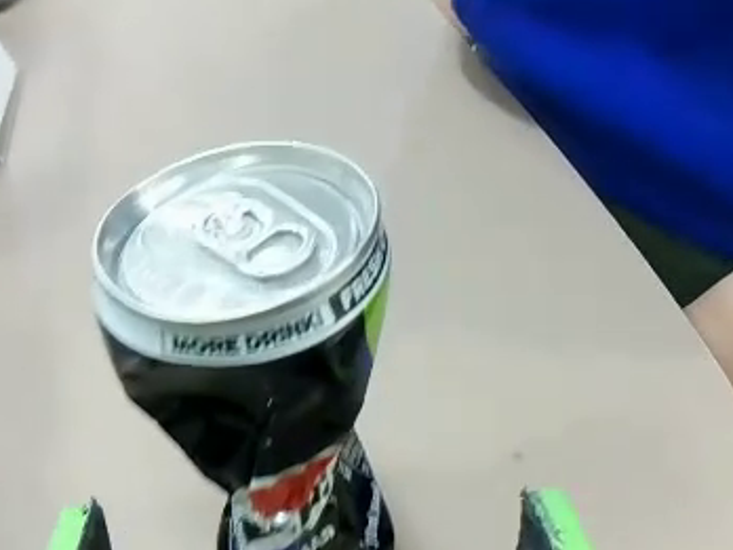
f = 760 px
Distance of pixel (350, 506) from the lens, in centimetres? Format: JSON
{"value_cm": 18.0}
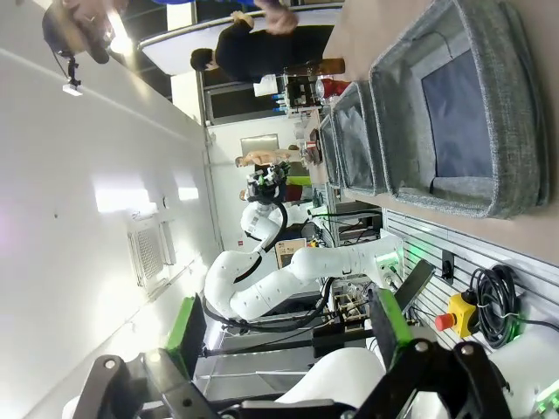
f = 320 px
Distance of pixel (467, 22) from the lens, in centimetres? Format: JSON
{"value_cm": 20.0}
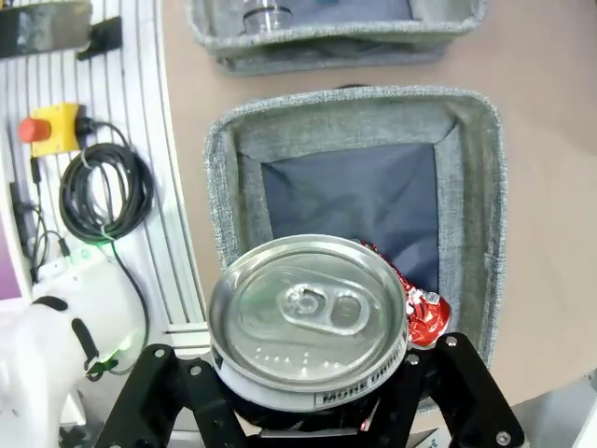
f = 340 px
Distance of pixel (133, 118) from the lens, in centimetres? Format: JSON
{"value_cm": 43.1}
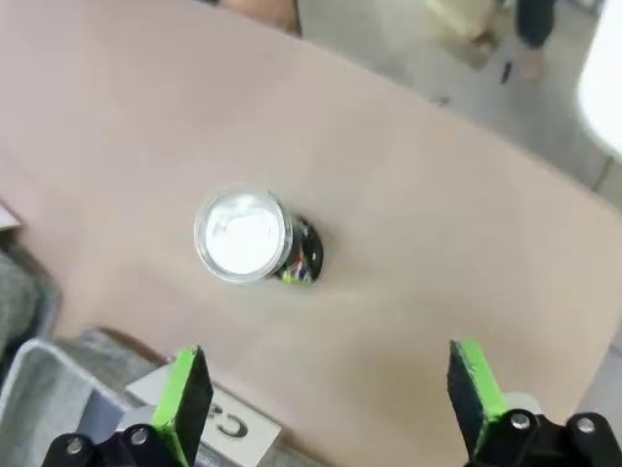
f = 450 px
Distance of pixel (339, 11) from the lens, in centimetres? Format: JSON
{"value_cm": 133.3}
